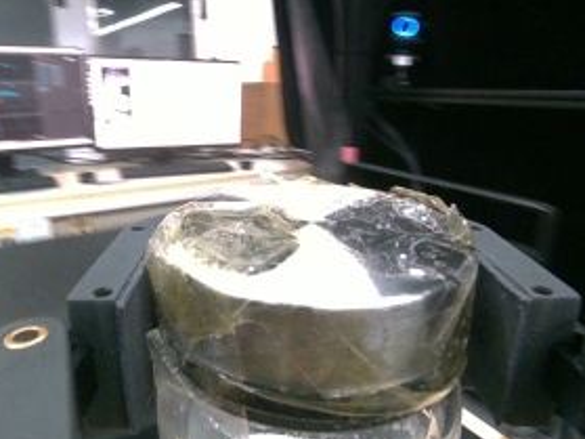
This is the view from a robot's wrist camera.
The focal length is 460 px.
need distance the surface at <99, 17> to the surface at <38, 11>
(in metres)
0.42 meters.
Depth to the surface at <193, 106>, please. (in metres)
1.84 meters.
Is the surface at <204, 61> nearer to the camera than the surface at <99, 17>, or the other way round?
The surface at <204, 61>.
